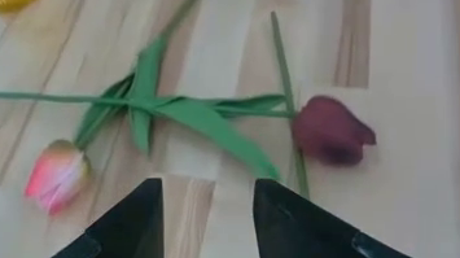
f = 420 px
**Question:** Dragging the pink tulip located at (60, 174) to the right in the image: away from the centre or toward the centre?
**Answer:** toward the centre

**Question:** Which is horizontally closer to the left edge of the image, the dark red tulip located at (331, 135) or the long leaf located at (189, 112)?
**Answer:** the long leaf

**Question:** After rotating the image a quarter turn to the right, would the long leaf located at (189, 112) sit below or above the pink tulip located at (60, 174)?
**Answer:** below

